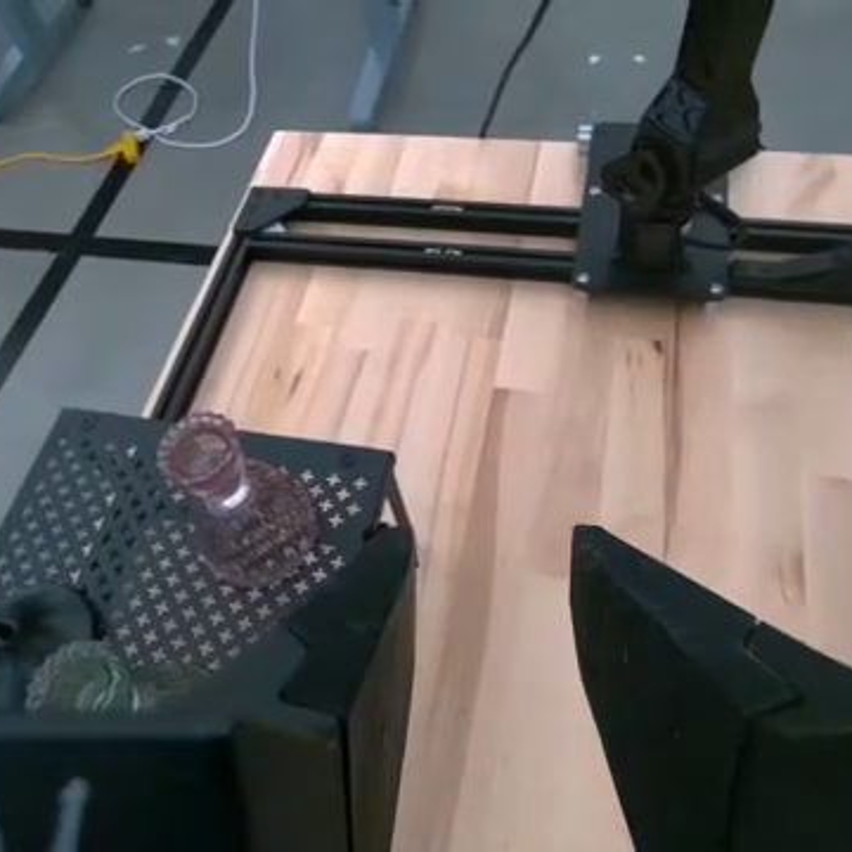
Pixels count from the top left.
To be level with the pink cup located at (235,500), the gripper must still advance 24 centimeters.
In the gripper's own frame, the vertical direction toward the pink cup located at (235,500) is down.
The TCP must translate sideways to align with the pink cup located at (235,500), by 10 centimeters left.
